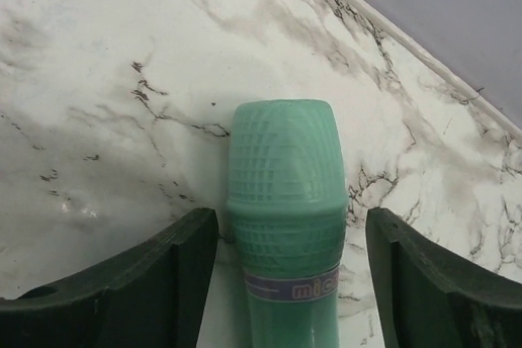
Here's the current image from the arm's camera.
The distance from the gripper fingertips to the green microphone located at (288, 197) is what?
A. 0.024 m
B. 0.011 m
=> A
